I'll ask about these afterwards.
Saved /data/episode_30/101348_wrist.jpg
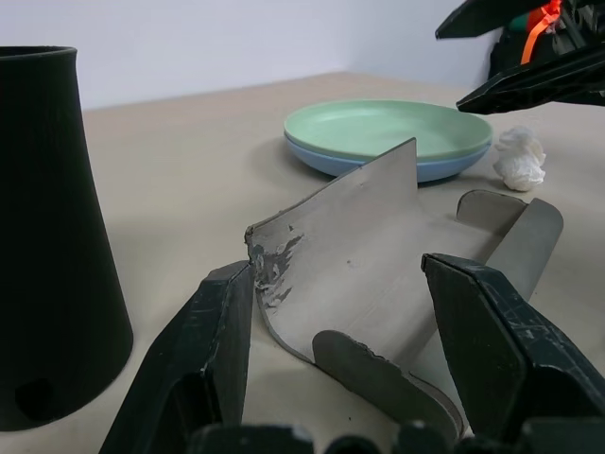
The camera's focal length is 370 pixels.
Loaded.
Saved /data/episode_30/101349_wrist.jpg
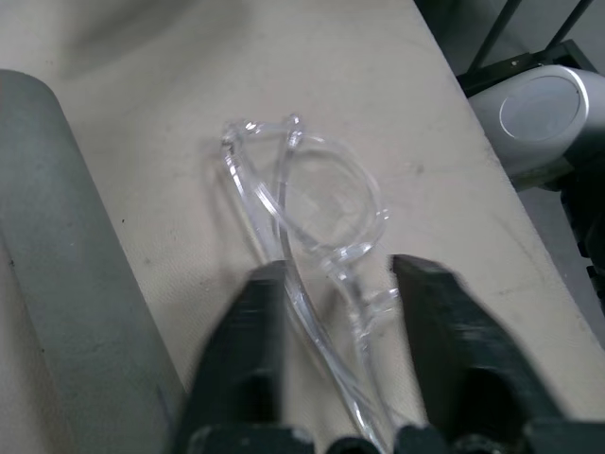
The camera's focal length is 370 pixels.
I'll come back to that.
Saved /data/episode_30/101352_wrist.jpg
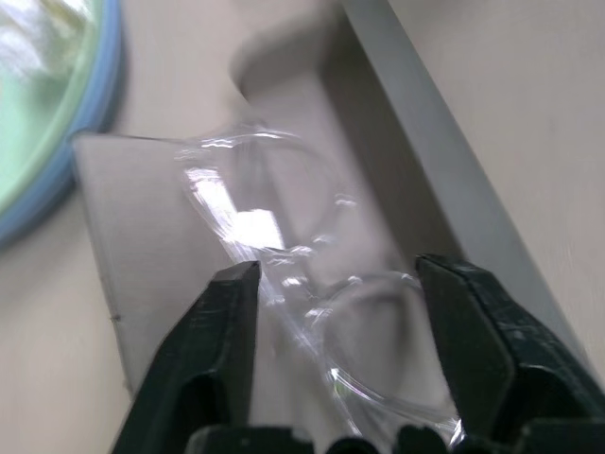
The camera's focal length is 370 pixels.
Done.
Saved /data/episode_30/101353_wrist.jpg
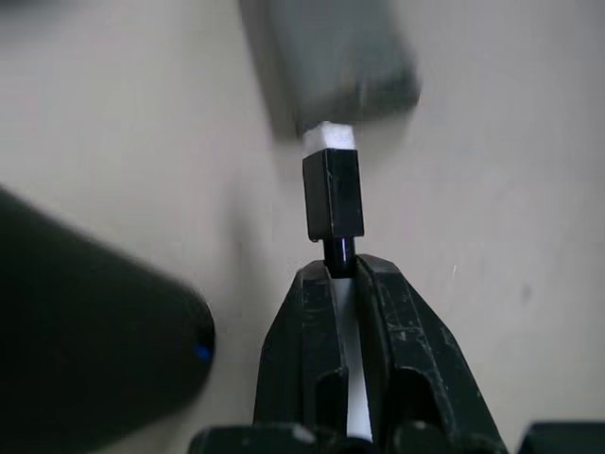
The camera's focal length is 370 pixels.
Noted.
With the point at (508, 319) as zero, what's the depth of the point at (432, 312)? I'd say -80 millimetres.
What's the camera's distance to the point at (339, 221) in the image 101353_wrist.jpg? Approximately 96 millimetres.
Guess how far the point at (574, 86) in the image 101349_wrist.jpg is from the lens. The depth is 268 millimetres.
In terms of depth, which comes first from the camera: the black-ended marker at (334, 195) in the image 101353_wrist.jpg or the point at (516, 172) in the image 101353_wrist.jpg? It looks like the black-ended marker at (334, 195) in the image 101353_wrist.jpg is nearer.
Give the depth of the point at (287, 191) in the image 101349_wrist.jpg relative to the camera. Close to 126 millimetres.
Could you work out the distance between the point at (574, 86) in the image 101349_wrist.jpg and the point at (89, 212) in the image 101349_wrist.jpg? About 325 millimetres.
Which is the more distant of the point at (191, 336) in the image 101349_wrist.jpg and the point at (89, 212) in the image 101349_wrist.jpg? The point at (191, 336) in the image 101349_wrist.jpg is farther.
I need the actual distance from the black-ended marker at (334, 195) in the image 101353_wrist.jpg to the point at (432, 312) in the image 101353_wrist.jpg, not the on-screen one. ~39 millimetres
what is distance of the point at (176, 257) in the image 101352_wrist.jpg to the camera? Roughly 120 millimetres from the viewpoint.
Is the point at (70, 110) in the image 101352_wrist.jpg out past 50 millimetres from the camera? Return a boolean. True
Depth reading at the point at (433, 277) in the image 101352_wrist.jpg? The depth is 98 millimetres.
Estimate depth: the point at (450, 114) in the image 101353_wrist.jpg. Approximately 172 millimetres.
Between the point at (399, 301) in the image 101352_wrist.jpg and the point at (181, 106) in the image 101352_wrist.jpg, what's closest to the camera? Going with the point at (399, 301) in the image 101352_wrist.jpg.
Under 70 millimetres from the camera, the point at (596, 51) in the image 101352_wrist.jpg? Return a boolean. False
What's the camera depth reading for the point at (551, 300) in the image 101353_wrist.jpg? It's about 152 millimetres away.
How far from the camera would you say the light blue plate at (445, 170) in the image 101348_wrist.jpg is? The light blue plate at (445, 170) in the image 101348_wrist.jpg sits about 287 millimetres away.
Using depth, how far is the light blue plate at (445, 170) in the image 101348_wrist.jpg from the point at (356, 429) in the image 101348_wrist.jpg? I'd say 219 millimetres.
